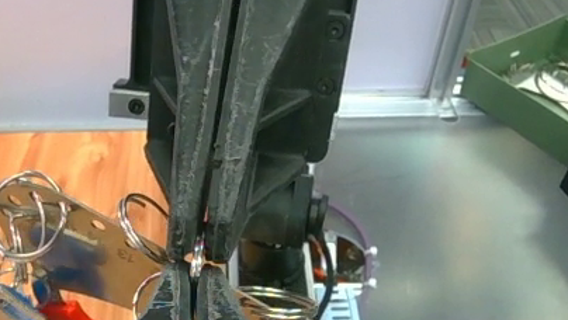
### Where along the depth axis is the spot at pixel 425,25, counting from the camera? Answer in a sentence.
Relative to the camera, the spot at pixel 425,25 sits at a depth of 82.7 cm.

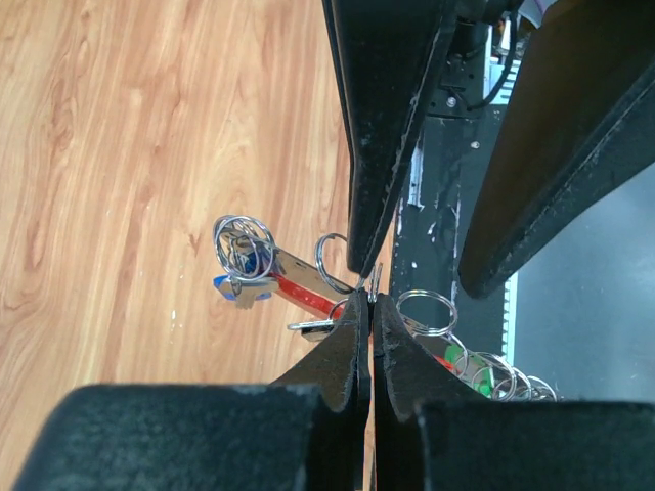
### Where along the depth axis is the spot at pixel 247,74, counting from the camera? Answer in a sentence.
Relative to the camera, the spot at pixel 247,74 sits at a depth of 50.4 cm.

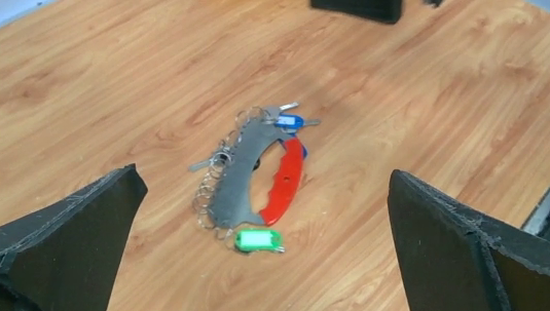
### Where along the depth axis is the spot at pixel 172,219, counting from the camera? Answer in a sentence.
Relative to the camera, the spot at pixel 172,219 sits at a depth of 48.6 cm.

